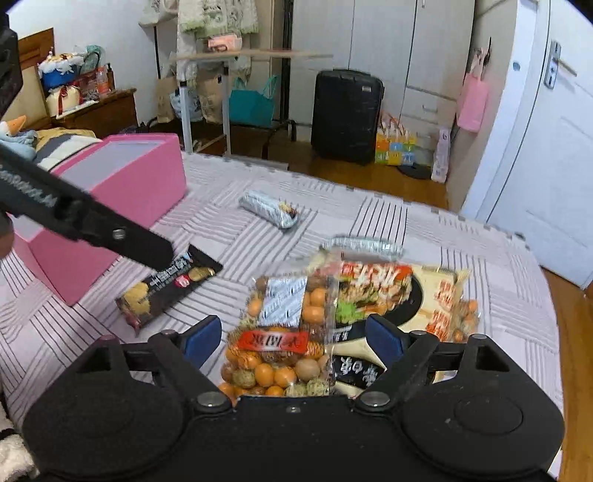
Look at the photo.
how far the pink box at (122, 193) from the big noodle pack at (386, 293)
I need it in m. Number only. 0.335
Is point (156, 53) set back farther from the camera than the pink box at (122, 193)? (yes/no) Yes
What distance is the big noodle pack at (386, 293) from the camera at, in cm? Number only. 21.9
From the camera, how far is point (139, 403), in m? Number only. 0.049
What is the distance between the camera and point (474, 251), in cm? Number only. 36.2
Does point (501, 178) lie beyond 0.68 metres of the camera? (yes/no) Yes
